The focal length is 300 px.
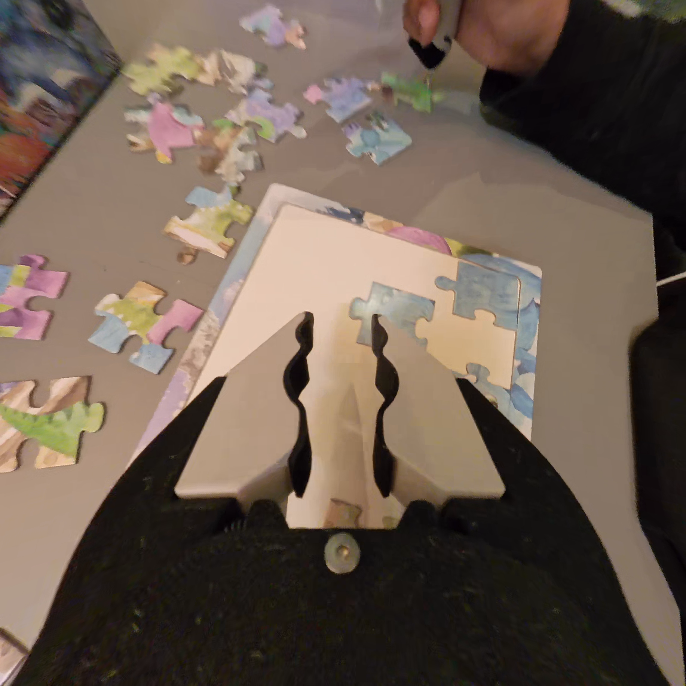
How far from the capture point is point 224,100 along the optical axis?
0.844ft

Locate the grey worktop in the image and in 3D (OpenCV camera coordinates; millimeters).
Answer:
(377,171), at (29, -140, 248)

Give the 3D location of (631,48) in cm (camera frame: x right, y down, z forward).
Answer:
(20.8, -21.2, 21.7)

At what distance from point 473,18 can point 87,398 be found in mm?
356

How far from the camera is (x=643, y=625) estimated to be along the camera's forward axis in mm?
155

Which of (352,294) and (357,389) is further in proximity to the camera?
(352,294)

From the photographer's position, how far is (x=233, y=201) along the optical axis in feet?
0.733

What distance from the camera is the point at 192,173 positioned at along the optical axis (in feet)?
0.751

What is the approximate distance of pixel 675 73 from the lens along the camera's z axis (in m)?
0.217

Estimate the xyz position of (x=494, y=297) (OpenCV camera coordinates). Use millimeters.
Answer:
(110, -33, 217)

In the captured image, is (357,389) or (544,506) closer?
(544,506)

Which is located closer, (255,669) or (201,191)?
(255,669)

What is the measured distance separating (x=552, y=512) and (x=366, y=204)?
0.227 metres

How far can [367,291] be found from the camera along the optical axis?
209mm

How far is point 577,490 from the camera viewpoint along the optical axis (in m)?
0.176

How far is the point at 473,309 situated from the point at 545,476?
0.163 metres

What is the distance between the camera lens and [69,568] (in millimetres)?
60

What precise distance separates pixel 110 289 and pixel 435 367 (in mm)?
204

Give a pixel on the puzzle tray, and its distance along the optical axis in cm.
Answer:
[326,268], 21.2 cm
